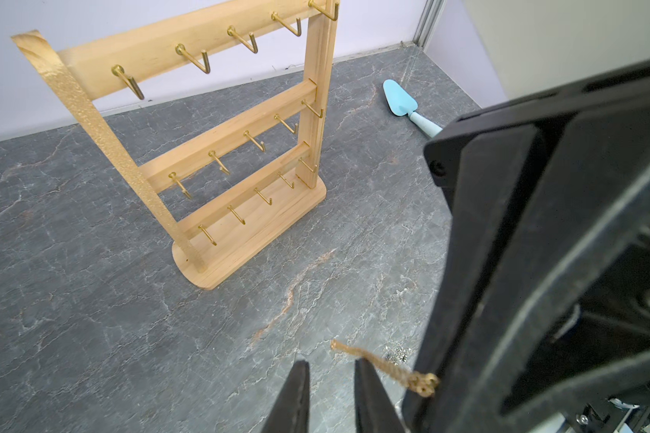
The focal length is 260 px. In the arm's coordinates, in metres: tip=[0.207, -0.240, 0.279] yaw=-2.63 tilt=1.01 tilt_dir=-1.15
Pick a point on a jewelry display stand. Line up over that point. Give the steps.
Jewelry display stand: pixel (234, 137)
Going straight down, the gripper lands at: (296, 386)
Offset right in the picture ≈ -0.081 m
Offset up in the picture ≈ 0.199 m
Picture right, in the arm's axes = (cos(yaw), sin(yaw)) = (cos(-2.63), sin(-2.63)) = (-0.872, -0.490)
Picture up, in the arm's axes = (-sin(yaw), cos(yaw)) = (0.490, -0.872)
Move = offset right × picture right + offset up × picture up = -0.081 × (-0.872, -0.490) + 0.199 × (0.490, -0.872) = (0.168, -0.134) m
Goal = tip + move = (0.207, -0.240) + (0.168, -0.134) = (0.375, -0.374) m
Length of the move = √(0.168² + (-0.134)²) = 0.215 m
Lined up before moving (within 0.02 m)? 0.215 ≥ 0.02, so no
